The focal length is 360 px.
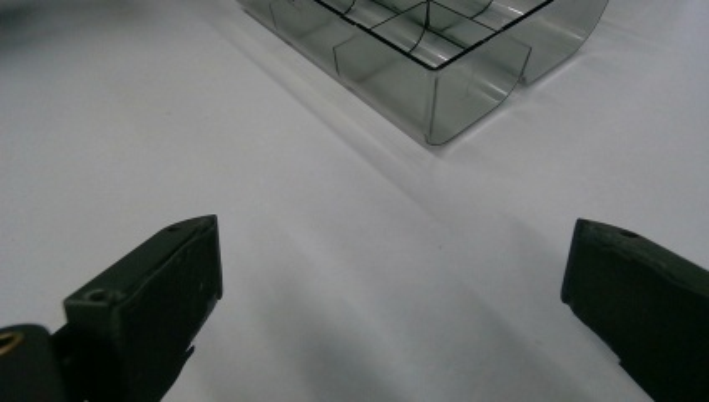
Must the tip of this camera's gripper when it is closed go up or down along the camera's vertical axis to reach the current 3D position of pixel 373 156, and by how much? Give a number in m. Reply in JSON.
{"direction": "up", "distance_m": 0.026}

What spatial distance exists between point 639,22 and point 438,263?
0.19m

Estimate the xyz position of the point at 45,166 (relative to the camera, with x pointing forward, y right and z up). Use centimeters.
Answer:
(17.7, -15.1, 1.7)

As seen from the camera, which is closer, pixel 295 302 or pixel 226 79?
pixel 295 302

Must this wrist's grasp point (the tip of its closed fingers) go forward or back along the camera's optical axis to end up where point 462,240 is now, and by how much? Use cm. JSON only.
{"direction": "forward", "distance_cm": 2.0}

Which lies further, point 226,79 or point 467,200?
point 226,79

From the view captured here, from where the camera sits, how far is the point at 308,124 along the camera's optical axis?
17.5cm

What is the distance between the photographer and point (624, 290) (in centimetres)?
6.5

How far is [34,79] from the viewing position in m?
0.22

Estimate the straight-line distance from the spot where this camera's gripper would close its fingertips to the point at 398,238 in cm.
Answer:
2.5

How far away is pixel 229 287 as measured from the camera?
5.13 inches

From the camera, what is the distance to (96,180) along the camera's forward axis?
16.8 centimetres

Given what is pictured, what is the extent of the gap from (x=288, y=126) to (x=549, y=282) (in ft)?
0.42

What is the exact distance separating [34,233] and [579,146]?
23.5cm

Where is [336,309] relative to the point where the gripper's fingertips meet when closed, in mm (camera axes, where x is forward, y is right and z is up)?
(10, -15, -30)

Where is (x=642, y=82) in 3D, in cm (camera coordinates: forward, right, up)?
(17.3, 13.9, 5.7)

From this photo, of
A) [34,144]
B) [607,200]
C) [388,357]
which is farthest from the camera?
[34,144]

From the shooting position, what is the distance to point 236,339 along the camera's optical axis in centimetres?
11.9

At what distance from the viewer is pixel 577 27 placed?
17.2 cm

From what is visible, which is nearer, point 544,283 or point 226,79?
point 544,283

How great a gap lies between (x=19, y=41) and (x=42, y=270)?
0.21 m

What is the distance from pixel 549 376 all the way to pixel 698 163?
0.11 meters

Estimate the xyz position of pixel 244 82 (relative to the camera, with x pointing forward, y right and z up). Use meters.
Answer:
(0.200, -0.060, 0.065)

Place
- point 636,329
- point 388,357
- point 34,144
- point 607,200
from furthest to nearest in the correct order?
point 34,144 → point 607,200 → point 388,357 → point 636,329

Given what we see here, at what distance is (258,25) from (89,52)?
112 millimetres

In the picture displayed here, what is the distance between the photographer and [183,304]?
69mm

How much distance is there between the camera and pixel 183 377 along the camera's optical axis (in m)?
0.11
